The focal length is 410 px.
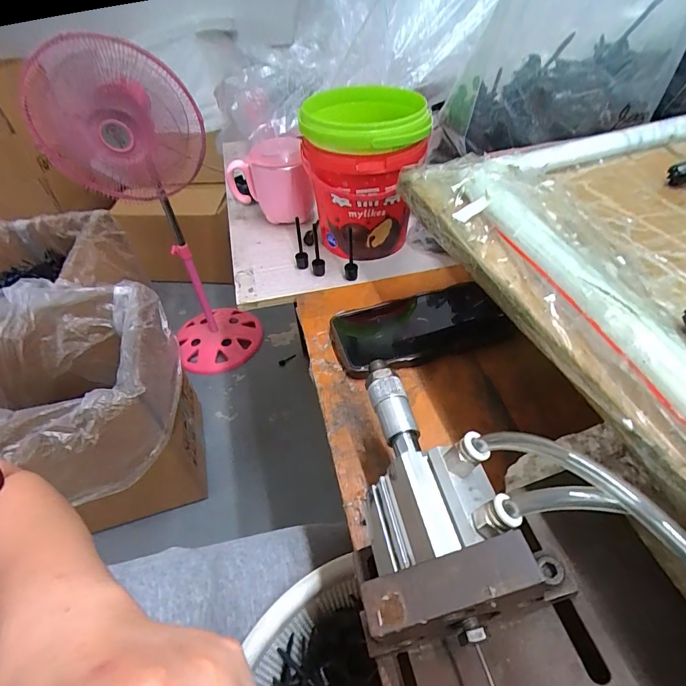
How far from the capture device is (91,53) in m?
0.784

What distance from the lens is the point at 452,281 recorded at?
43.6 centimetres

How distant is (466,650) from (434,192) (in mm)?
292

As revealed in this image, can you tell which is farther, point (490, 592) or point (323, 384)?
point (323, 384)

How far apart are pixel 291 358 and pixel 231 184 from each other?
852mm

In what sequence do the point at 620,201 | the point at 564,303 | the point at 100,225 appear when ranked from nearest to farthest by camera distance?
the point at 564,303 < the point at 620,201 < the point at 100,225

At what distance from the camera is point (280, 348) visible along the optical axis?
4.569ft

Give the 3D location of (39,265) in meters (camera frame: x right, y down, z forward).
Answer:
(-0.886, -0.225, 1.195)

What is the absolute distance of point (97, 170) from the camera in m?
0.935

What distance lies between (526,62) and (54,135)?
972mm

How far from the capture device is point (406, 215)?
0.471 metres

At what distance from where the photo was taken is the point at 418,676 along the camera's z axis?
202 mm

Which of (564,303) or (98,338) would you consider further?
(98,338)

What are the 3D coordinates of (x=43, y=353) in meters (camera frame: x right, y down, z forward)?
(-0.635, 0.022, 0.868)

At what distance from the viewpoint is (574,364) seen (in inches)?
7.69

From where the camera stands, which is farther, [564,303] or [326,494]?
[326,494]

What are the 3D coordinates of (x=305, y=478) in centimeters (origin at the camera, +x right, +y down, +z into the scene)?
(-9.7, 34.9, 105.9)

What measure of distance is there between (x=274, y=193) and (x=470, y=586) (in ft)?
1.749

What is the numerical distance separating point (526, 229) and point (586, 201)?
79 millimetres

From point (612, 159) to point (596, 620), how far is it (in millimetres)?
324

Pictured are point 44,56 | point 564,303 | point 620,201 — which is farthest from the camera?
point 44,56

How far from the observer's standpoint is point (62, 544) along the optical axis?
224mm

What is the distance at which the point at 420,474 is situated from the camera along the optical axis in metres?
0.201
